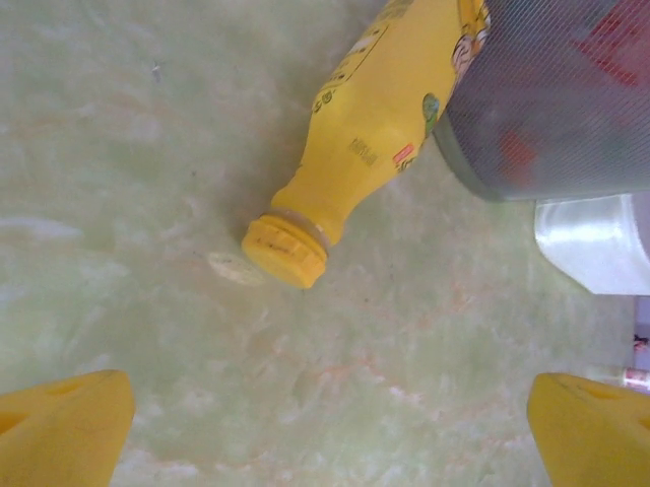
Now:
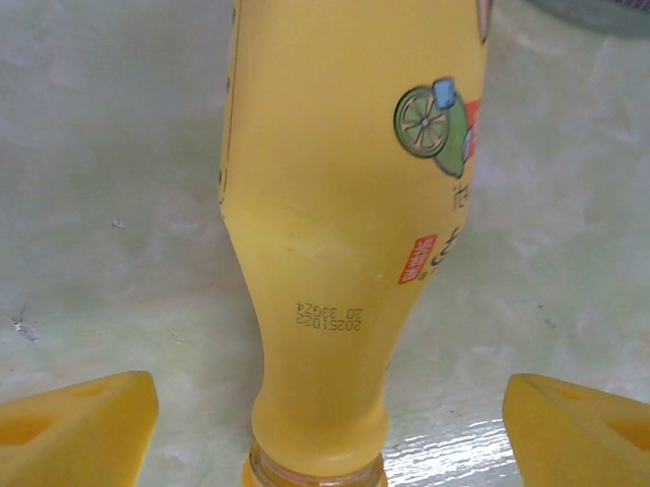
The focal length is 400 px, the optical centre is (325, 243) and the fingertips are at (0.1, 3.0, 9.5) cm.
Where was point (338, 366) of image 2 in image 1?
[350, 179]
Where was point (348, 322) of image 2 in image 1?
[369, 160]
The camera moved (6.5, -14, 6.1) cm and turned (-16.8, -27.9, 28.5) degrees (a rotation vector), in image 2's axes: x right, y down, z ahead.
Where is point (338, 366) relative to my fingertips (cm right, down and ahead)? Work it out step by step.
In image 1: (350, 179)
Lens distortion: small
Without the rotation = (350, 179) rotated by (16.8, 27.9, -28.5) degrees = (496, -31)
Parallax in y = -31 - 366 = -397 px
Pixels from centre = -31 - 243 = -274 px
Depth = (focal length × move down - pixels from centre × move ahead) / parallax = (400 × (-14) - (-274) × 6.1) / (-397) = (-5600 - (-1671.4)) / (-397) = -3928.6 / (-397) = 9.9 cm
Right of the camera = (x - centre x) × depth / focal length = (338 - 325) × 9.9 / 400 = 0.3 cm
Down from the camera = (y - centre y) × depth / focal length = (366 - 243) × 9.9 / 400 = 3.0 cm
Offset = (right, down, depth) - fingertips = (0.3, 3.0, 9.9) - (0.1, 3.0, 9.5) = (0.2, 0.0, 0.4) cm
Between the fingers? yes
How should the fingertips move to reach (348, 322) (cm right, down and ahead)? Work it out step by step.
In image 1: (369, 160)
Lens distortion: small
Without the rotation = (369, 160) rotated by (16.8, 27.9, -28.5) degrees = (509, -73)
Parallax in y = -73 - 322 = -395 px
Pixels from centre = -73 - 243 = -316 px
Depth = (focal length × move down - pixels from centre × move ahead) / parallax = (400 × (-14) - (-316) × 6.1) / (-395) = (-5600 - (-1927.6)) / (-395) = -3672.4 / (-395) = 9.3 cm
Right of the camera = (x - centre x) × depth / focal length = (348 - 325) × 9.3 / 400 = 0.5 cm
Down from the camera = (y - centre y) × depth / focal length = (322 - 243) × 9.3 / 400 = 1.8 cm
Offset = (right, down, depth) - fingertips = (0.5, 1.8, 9.3) - (0.1, 3.0, 9.5) = (0.4, -1.2, -0.2) cm
Between the fingers? maybe
